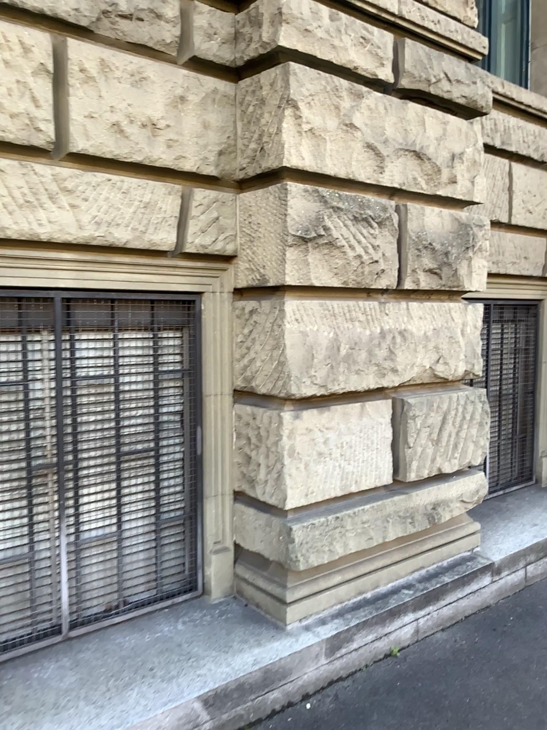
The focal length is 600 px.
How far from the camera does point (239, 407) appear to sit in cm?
284

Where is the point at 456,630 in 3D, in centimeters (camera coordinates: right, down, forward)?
(99, 148, 328)

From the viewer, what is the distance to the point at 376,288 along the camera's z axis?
2982 millimetres

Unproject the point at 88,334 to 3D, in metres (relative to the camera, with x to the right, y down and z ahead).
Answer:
(-0.83, -0.10, 2.72)

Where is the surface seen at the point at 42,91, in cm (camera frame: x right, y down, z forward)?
(-88, -102, 232)

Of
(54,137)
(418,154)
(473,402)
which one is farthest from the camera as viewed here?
(473,402)

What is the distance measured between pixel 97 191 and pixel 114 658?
6.36 feet

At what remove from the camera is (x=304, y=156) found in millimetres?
2732

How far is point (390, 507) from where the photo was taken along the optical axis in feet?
10.3

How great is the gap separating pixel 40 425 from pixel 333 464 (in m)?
1.36

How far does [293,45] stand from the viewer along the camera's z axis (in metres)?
2.74

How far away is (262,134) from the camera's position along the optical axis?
2.74m

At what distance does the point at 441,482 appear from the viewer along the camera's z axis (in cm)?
340

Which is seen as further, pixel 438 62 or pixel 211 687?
pixel 438 62

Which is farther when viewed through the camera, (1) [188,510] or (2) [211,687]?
(1) [188,510]

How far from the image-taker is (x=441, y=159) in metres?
3.30

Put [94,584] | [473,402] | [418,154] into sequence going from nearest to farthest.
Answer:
[94,584] < [418,154] < [473,402]

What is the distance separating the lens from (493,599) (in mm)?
3580

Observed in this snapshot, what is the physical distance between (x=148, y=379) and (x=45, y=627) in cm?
118

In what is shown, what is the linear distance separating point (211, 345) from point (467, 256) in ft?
5.15

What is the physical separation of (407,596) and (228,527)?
102cm

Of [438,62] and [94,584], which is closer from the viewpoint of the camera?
[94,584]

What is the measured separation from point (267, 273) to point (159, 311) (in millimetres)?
569
